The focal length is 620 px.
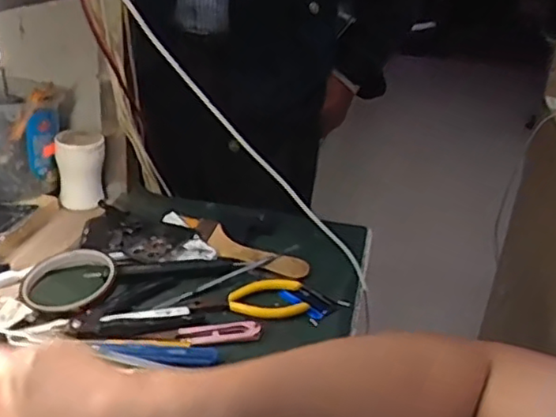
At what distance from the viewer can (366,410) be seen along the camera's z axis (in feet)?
1.218

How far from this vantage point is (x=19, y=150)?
66.7 cm

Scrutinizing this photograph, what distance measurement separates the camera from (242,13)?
34.81 inches

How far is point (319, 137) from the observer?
1097 mm

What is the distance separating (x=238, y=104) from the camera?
1014 millimetres

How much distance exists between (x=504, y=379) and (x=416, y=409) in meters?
0.062

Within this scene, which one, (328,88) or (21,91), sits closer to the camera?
(21,91)

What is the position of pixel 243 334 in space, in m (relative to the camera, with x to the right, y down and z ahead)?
(-0.029, 0.108, 0.528)

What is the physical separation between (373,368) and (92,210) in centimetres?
43.1

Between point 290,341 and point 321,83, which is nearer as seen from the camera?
point 290,341

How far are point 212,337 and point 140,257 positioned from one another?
5.45 inches

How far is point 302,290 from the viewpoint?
1.950ft

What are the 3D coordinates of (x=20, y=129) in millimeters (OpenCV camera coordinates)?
(-269, -82, 648)

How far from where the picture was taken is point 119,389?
12.22 inches

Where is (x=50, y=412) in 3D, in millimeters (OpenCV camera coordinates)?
(-109, 98, 296)

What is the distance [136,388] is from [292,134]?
0.810 m

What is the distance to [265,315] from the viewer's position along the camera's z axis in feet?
1.819

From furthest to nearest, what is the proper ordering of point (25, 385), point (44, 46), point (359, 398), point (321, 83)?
1. point (321, 83)
2. point (44, 46)
3. point (359, 398)
4. point (25, 385)

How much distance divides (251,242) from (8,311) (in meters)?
0.276

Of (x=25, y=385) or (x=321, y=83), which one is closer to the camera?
(x=25, y=385)

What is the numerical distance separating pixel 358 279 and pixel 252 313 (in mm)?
119

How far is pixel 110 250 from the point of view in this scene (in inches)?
24.83

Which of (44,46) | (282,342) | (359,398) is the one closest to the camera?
(359,398)
